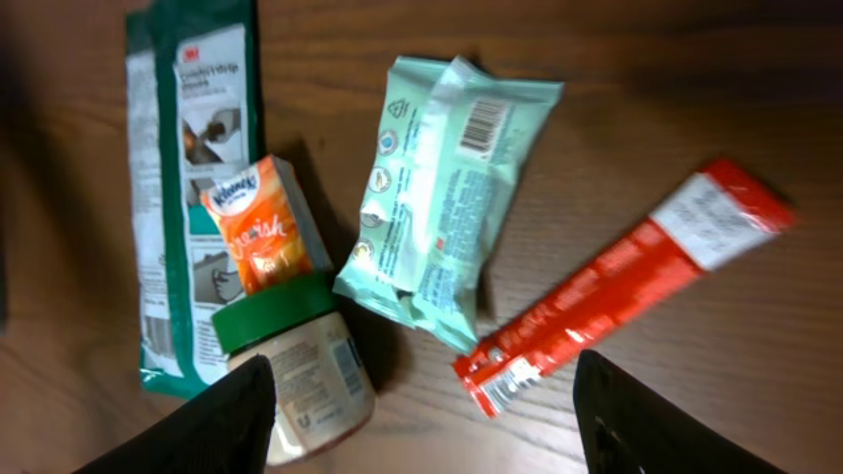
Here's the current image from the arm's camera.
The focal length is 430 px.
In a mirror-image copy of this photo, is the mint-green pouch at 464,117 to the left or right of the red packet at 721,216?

right

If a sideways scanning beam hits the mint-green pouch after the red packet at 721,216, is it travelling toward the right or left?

left

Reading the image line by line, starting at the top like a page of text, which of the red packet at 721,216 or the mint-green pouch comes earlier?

the mint-green pouch

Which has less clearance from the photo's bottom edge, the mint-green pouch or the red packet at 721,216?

the red packet

